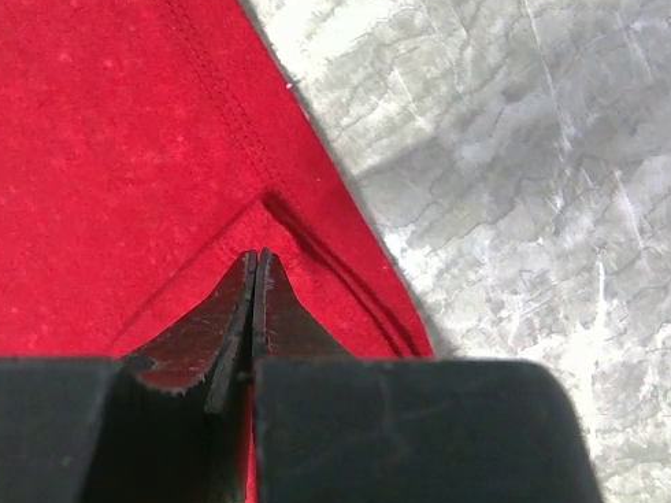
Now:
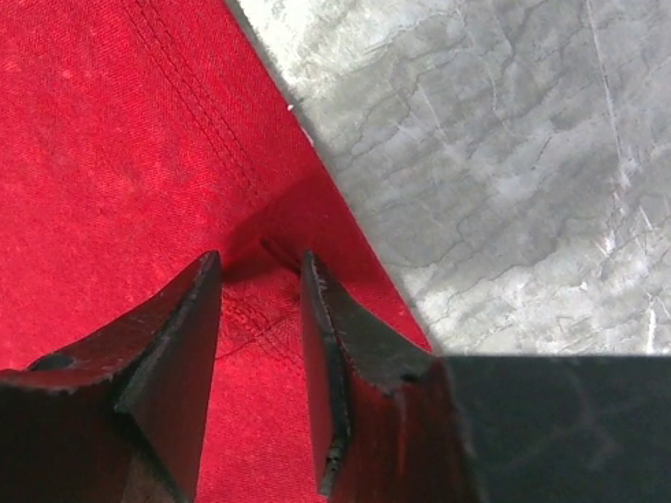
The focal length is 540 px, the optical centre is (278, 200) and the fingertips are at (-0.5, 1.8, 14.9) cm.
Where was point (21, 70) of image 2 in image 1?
[71, 60]
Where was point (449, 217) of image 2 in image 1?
[423, 180]
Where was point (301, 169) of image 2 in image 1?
[298, 139]
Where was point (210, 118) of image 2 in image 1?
[224, 97]
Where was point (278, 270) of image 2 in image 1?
[278, 228]
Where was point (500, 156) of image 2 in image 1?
[463, 126]
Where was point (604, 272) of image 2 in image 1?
[557, 227]
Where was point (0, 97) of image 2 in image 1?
[53, 84]
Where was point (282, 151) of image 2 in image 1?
[283, 124]
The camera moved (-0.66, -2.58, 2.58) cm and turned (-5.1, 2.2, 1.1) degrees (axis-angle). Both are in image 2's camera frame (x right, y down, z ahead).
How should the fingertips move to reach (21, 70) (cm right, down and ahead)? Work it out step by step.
Match in image 1: (71, 60)
Lens distortion: small
Without the rotation = (71, 60) rotated by (5.1, -2.2, -1.1) degrees = (37, 9)
Shift in y = 9 - 70 = -61 px
Pixels from centre = 9 - 200 = -191 px
Depth = (focal length × move down - pixels from centre × move ahead) / shift = (540 × (-2.58) - (-191) × 2.58) / (-61) = (-1393.2 - (-492.78)) / (-61) = -900.42 / (-61) = 14.8 cm
Right of the camera = (x - centre x) × depth / focal length = (21 - 278) × 14.8 / 540 = -7.0 cm
Down from the camera = (y - centre y) × depth / focal length = (70 - 200) × 14.8 / 540 = -3.6 cm
From the fingertips = (right, down, depth) - fingertips = (-7.0, -3.6, 14.8) - (-0.5, 1.8, 14.9) = (-6.5, -5.4, -0.1) cm
If I closed now, would that point be between the fingertips? no
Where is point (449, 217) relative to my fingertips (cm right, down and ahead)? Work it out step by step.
Match in image 1: (423, 180)
Lens distortion: small
Without the rotation = (423, 180) rotated by (5.1, -2.2, -1.1) degrees = (401, 129)
Shift in y = 129 - 217 = -88 px
Pixels from centre = 129 - 200 = -71 px
Depth = (focal length × move down - pixels from centre × move ahead) / shift = (540 × (-2.58) - (-71) × 2.58) / (-88) = (-1393.2 - (-183.18)) / (-88) = -1210.02 / (-88) = 13.8 cm
Right of the camera = (x - centre x) × depth / focal length = (449 - 278) × 13.8 / 540 = 4.4 cm
Down from the camera = (y - centre y) × depth / focal length = (217 - 200) × 13.8 / 540 = 0.4 cm
From the fingertips = (right, down, depth) - fingertips = (4.4, 0.4, 13.8) - (-0.5, 1.8, 14.9) = (4.9, -1.4, -1.1) cm
If I closed now, would that point be between the fingertips? maybe
